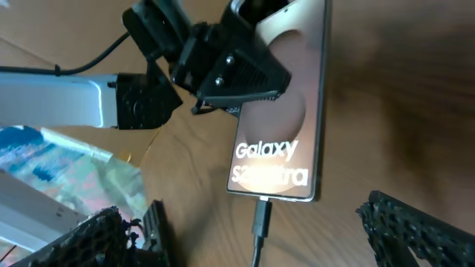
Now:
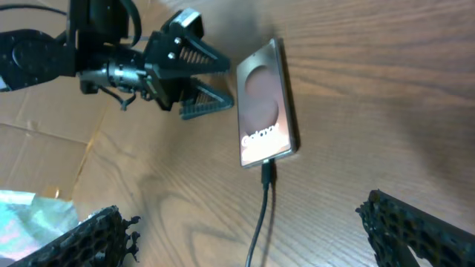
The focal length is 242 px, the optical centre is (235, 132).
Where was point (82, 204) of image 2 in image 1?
[149, 174]
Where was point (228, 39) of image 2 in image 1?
[342, 44]
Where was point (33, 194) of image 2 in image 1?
[111, 154]
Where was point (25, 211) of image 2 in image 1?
[103, 166]
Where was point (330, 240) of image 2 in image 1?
out of view
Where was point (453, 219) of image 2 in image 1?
out of view
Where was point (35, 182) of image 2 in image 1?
[114, 144]
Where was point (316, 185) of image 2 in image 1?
hidden
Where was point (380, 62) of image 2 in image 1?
out of view
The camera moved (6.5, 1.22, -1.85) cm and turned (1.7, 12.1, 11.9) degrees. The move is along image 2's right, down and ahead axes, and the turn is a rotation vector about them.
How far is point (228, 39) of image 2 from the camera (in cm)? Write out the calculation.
In image 1: (342, 44)
Lens distortion: small
Without the rotation = (342, 44) rotated by (-1.7, -12.1, -11.9) degrees = (267, 43)
Shift in x = 267 - 228 = 39 px
Pixels from centre = 267 - 235 = 32 px
Depth = (focal length * move right - pixels from centre * move ahead) / shift = (242 * 6.5 - 32 * (-1.85)) / 39 = (1573 - (-59.2)) / 39 = 1632.2 / 39 = 41.9 cm
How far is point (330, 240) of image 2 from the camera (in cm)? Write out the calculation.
In image 1: out of view, so can't triangulate
Depth by eye: about 20.4 cm
